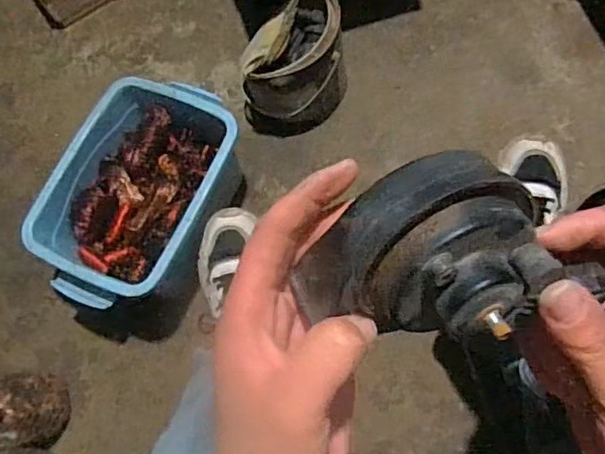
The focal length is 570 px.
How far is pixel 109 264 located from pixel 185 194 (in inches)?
5.24

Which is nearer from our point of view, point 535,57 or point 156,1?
point 535,57

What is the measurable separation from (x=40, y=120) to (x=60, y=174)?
25.5cm

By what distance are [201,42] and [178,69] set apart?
62mm

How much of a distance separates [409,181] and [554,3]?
845mm

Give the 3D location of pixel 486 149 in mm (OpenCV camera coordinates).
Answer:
(279, -120, 839)

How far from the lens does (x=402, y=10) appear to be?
0.93 meters

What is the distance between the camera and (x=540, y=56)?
0.86 meters

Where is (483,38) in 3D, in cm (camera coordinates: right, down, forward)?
(29.3, -30.7, 88.8)

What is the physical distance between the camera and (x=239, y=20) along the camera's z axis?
0.94m

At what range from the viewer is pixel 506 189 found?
8.14 inches

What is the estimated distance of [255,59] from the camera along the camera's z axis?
2.667ft

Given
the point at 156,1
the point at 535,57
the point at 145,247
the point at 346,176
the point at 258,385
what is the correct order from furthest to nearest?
the point at 156,1 > the point at 535,57 > the point at 145,247 > the point at 346,176 > the point at 258,385

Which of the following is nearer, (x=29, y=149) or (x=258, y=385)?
(x=258, y=385)

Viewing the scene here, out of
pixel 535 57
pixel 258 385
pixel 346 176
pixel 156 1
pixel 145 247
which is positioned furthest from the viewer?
pixel 156 1

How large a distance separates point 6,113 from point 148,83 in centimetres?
31.7

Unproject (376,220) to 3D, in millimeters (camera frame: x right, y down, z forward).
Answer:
(28, -3, 208)

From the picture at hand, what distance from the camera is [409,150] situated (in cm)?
84.8

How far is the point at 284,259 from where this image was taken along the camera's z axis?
247 mm

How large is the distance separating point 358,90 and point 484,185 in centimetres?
72.3

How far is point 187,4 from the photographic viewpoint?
970 mm

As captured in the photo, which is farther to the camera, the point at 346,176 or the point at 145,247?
the point at 145,247

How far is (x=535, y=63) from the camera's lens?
862 mm
